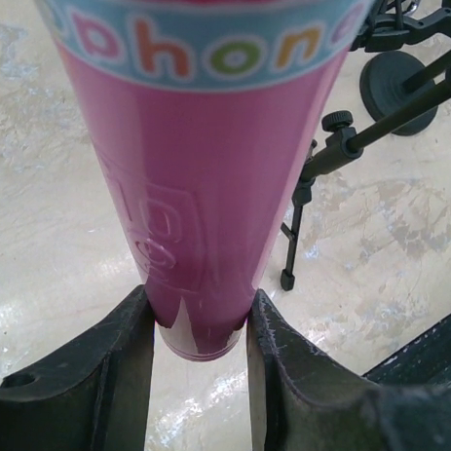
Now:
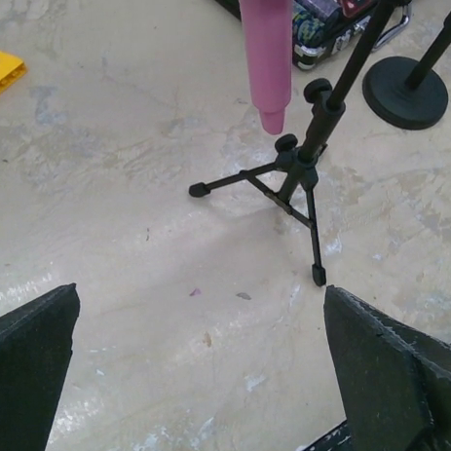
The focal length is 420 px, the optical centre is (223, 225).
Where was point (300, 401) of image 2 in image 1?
hidden
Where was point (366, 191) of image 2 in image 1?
[348, 197]
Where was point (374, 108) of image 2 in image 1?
[368, 107]
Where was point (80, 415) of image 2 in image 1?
hidden
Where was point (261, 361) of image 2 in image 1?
[232, 364]
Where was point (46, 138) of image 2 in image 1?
[13, 98]
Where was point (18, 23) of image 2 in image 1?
out of view
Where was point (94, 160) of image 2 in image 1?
[72, 132]
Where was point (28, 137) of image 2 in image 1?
out of view
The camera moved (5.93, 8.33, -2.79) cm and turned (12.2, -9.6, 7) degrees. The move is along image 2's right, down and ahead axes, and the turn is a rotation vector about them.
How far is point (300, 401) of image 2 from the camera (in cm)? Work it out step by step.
Same point in image 1: hidden, so can't triangulate
Depth ≈ 37.4 cm
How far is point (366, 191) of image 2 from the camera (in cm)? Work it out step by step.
Same point in image 1: (348, 197)
Lens distortion: small
Without the rotation = (348, 197) rotated by (-12.2, 9.6, -7) degrees = (431, 267)
Shift in y = 267 − 191 = 76 px
Pixels from centre = 267 − 225 = 42 px
Depth = (focal length × move down − pixels from centre × move ahead) ÷ shift = (420 × 8.33 − 42 × (-2.79)) ÷ 76 = (3498.6 − (-117.18)) ÷ 76 = 3615.78 ÷ 76 = 47.6 cm
